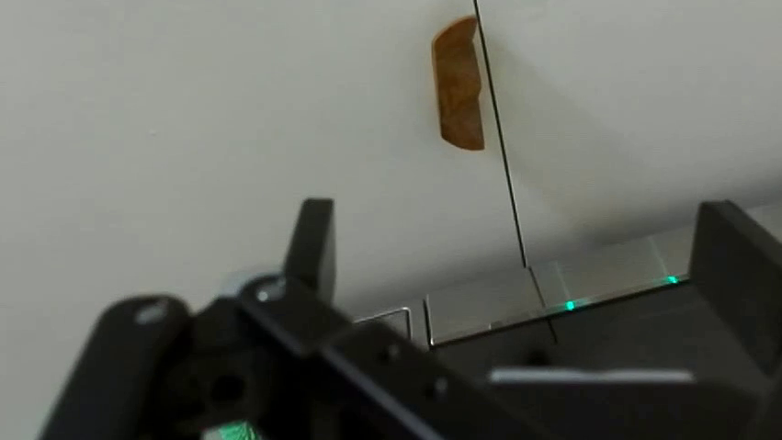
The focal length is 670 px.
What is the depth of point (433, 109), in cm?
38.2
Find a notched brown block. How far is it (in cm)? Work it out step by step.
Pixel: (456, 61)
Opposite edges: (453, 22), (462, 148)
Size in the image = √((462 − 453)² + (148 − 22)²) = 126 px
True size ≈ 6.7 cm
Depth = focal length × true size ÷ size in the image = 670 × 6.7 ÷ 126 = 35.6 cm
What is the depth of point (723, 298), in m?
0.15
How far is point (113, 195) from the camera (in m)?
0.40
